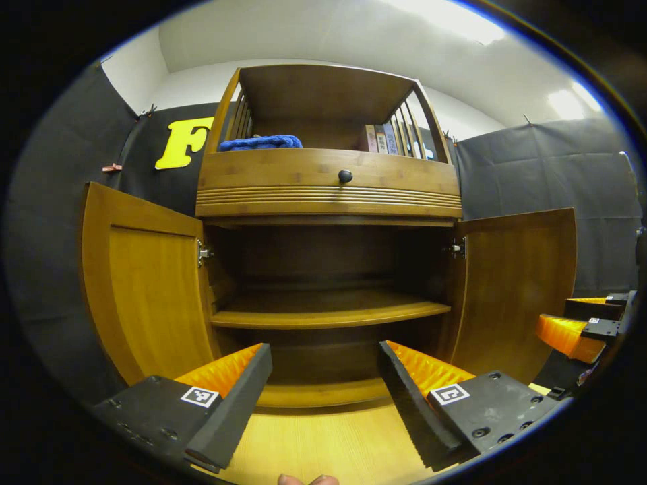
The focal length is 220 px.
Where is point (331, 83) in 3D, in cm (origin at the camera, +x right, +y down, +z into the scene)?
(1.0, -20.7, 18.3)

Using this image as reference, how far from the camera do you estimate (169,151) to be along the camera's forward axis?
0.252m

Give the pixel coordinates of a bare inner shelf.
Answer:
(328,313)

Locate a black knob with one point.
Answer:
(344, 176)

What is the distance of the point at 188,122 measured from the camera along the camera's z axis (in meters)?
0.259

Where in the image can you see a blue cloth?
(259,141)

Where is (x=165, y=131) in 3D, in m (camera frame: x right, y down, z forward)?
(-0.271, -0.219, 0.247)

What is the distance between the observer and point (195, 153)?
26.4cm

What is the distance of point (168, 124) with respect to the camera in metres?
0.248

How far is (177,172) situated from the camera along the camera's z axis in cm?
25.9

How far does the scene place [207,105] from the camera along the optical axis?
0.867 ft

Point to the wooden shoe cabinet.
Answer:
(328, 201)

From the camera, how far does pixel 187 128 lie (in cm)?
26.0

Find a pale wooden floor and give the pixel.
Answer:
(323, 444)

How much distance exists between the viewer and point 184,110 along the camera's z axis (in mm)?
256
